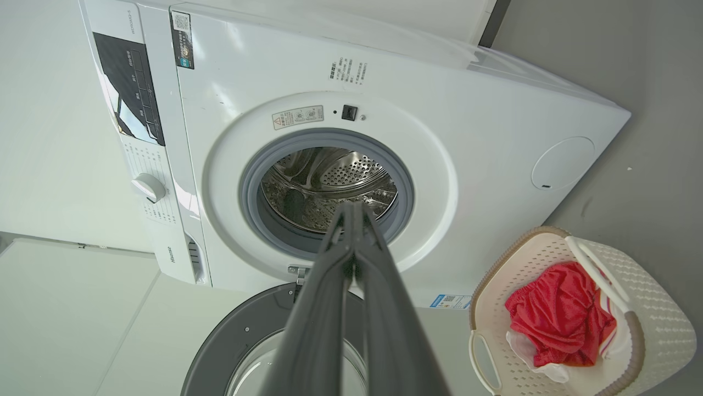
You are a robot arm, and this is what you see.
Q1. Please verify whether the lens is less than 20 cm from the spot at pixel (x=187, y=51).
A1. no

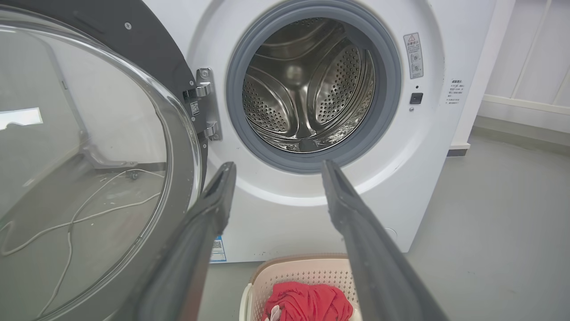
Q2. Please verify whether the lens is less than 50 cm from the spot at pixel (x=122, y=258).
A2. yes

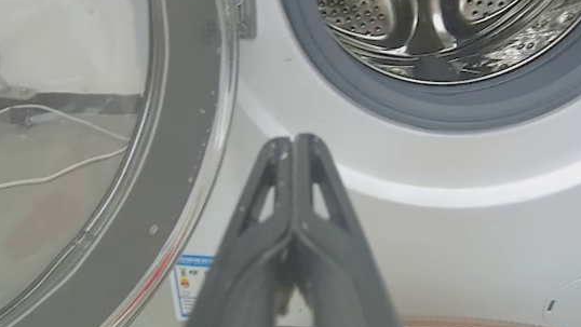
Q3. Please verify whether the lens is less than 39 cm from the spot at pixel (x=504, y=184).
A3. no

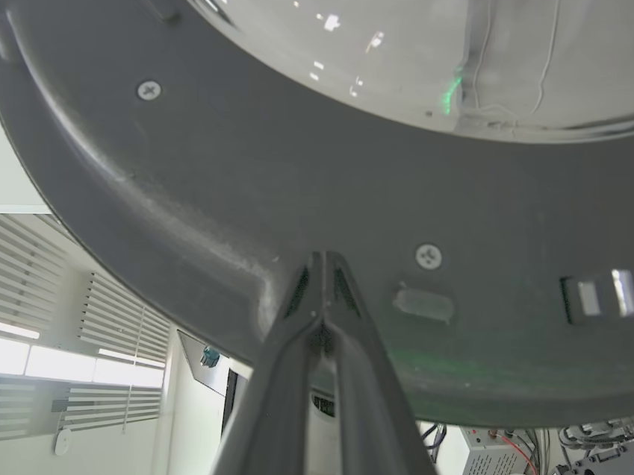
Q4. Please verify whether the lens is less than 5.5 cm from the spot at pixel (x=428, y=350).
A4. no

